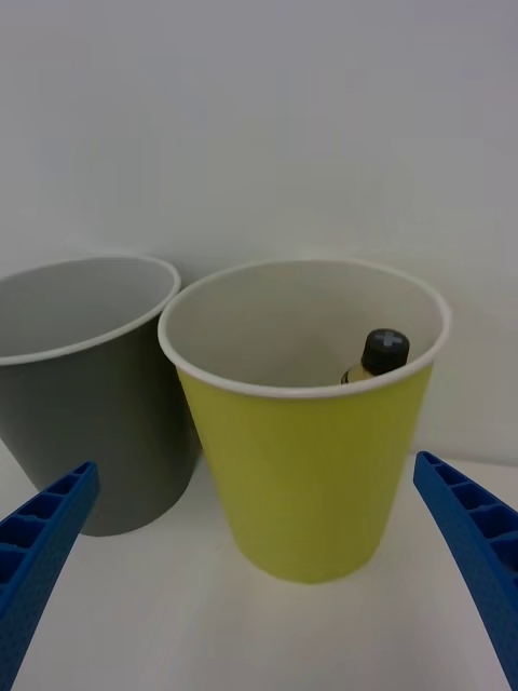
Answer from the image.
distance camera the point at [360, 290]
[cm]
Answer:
38.2
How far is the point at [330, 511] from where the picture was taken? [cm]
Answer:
30.5
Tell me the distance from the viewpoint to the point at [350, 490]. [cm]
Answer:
29.2
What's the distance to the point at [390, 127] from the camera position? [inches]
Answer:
13.0
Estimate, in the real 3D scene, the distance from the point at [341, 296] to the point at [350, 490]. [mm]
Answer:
179
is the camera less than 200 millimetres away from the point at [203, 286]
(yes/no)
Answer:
no
